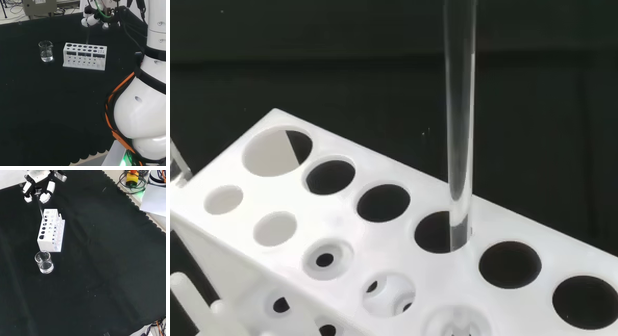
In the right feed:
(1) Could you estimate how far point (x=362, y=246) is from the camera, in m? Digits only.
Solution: 0.236
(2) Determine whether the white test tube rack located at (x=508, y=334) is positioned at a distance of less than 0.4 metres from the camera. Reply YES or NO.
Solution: YES
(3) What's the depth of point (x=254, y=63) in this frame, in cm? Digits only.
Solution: 48.5
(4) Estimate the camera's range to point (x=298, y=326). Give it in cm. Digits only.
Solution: 31.3
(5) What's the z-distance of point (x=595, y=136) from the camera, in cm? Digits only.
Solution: 37.7
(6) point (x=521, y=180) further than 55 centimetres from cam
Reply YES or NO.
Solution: NO
